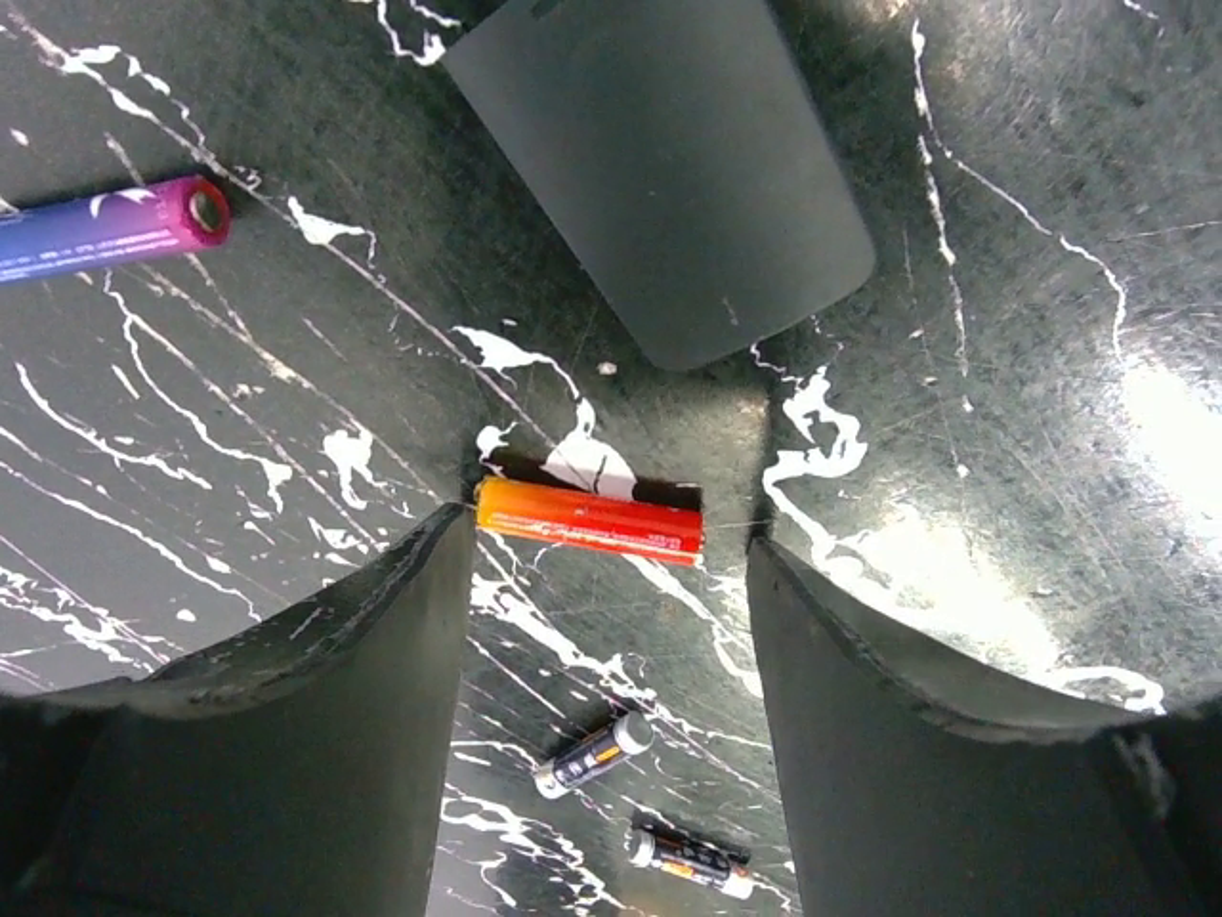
Input: Give an estimate of the overall length of the orange-red battery near x=510, y=507. Use a full sentence.
Output: The longest side of the orange-red battery near x=510, y=507 is approximately 4.3 cm.
Input: the orange-red battery near x=510, y=507 how wide
Use a full sentence.
Output: The orange-red battery near x=510, y=507 has a width of 1.0 cm.
Input: Which one is more in the foreground, the orange-red battery near x=510, y=507 or the purple battery near x=180, y=214? Use a full sentence.
Output: In this photo, of the orange-red battery near x=510, y=507 and the purple battery near x=180, y=214, the one closer to the camera is the purple battery.
